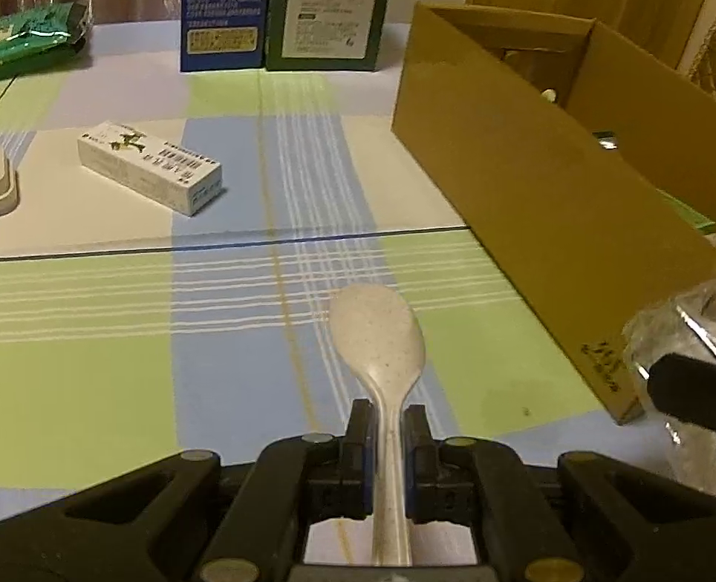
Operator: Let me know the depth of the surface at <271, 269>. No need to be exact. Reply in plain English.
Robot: The camera is 33 cm from the surface at <271, 269>.
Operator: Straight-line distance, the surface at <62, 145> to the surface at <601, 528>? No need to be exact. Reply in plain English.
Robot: Around 45 cm.
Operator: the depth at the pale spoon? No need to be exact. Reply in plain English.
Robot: Roughly 16 cm.
